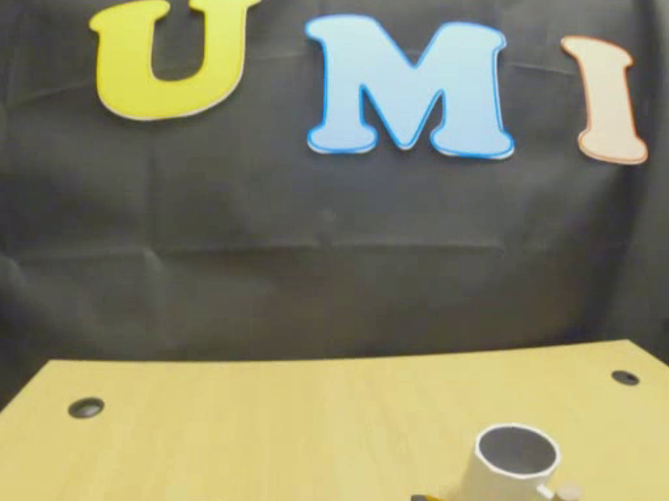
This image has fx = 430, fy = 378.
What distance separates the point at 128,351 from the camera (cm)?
81.8 centimeters
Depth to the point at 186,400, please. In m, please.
0.580 meters
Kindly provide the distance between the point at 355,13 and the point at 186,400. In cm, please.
92.1 centimeters
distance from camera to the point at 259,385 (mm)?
644 millimeters
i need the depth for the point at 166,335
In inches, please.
32.4 inches
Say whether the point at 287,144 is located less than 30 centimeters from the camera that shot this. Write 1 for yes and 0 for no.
0
